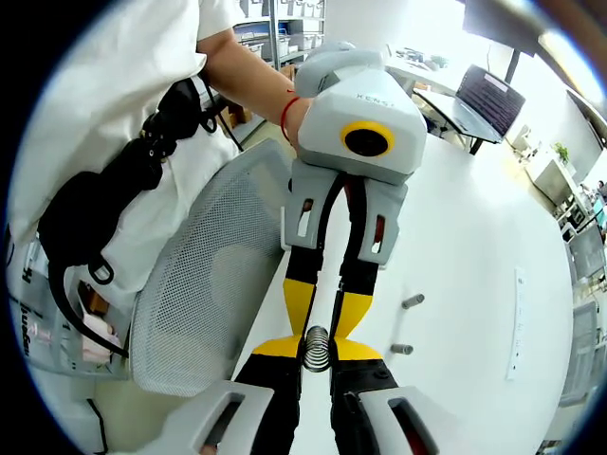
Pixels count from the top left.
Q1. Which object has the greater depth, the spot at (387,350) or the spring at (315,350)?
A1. spot at (387,350)

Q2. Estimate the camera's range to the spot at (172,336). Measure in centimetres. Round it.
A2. 19

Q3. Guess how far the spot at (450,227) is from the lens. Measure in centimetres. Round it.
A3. 38

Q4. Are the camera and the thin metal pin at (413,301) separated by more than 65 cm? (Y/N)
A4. N

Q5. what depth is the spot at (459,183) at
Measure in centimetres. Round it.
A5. 45

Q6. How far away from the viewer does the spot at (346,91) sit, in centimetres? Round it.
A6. 7

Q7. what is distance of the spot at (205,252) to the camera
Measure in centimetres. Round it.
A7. 27

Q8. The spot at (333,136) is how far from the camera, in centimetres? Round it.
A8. 9

